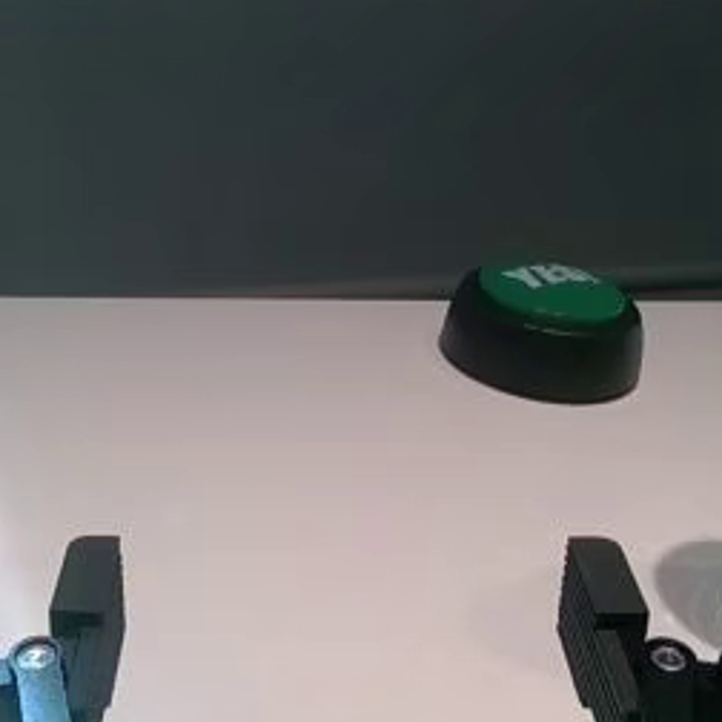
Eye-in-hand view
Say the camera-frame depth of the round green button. The distance between the lens and the round green button is 18 inches.
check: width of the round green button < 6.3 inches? yes
